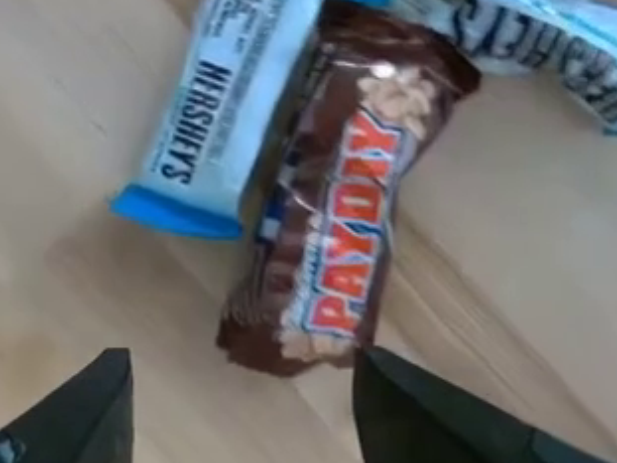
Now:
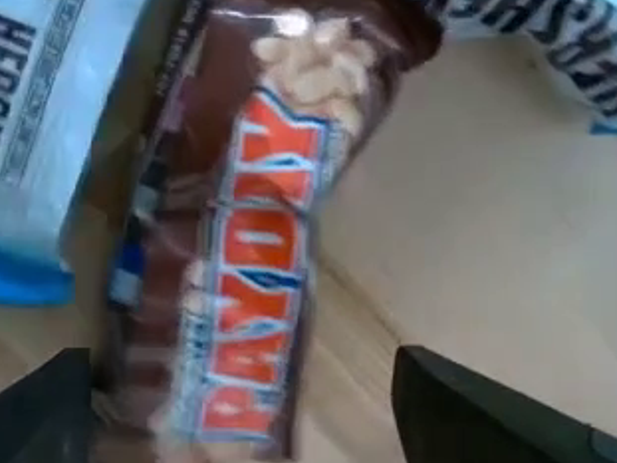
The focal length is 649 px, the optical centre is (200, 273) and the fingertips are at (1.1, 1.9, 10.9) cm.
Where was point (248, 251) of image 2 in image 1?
[349, 209]
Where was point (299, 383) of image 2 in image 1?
[381, 295]
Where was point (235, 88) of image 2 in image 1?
[345, 107]
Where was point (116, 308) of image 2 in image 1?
[262, 242]
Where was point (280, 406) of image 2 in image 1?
[363, 315]
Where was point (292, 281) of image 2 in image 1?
[376, 230]
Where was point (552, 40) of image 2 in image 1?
[564, 73]
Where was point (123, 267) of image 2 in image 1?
[268, 216]
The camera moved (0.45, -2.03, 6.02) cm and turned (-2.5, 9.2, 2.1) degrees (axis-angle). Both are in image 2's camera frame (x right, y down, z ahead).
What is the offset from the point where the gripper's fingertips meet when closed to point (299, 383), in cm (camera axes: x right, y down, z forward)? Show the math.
Match in image 1: (381, 295)
Lens distortion: small
Without the rotation = (381, 295) rotated by (2.5, -9.2, -2.1) degrees = (273, 262)
Parallax in y = 262 - 383 = -121 px
Pixels from centre = 262 - 273 = -11 px
Depth = (focal length · move down - pixels from centre · move ahead) / parallax = (649 · (-2.03) - (-11) · 6.02) / (-121) = (-1317.47 - (-66.22)) / (-121) = -1251.25 / (-121) = 10.3 cm
Right of the camera = (x - centre x) · depth / focal length = (299 - 200) · 10.3 / 649 = 1.6 cm
Down from the camera = (y - centre y) · depth / focal length = (383 - 273) · 10.3 / 649 = 1.7 cm
Offset = (right, down, depth) - fingertips = (1.6, 1.7, 10.3) - (1.1, 1.9, 10.9) = (0.5, -0.2, -0.6) cm
Would closing now pinch that exact spot? yes
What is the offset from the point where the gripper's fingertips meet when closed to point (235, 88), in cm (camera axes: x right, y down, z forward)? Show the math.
Match in image 1: (345, 107)
Lens distortion: small, but the parallax is too slight for a reliable depth
Depth ≈ 9.1 cm
Right of the camera = (x - centre x) · depth / focal length = (235 - 200) · 9.1 / 649 = 0.5 cm
Down from the camera = (y - centre y) · depth / focal length = (88 - 273) · 9.1 / 649 = -2.6 cm
Offset = (right, down, depth) - fingertips = (0.5, -2.6, 9.1) - (1.1, 1.9, 10.9) = (-0.6, -4.5, -1.8) cm
Would closing now pinch that exact spot? no
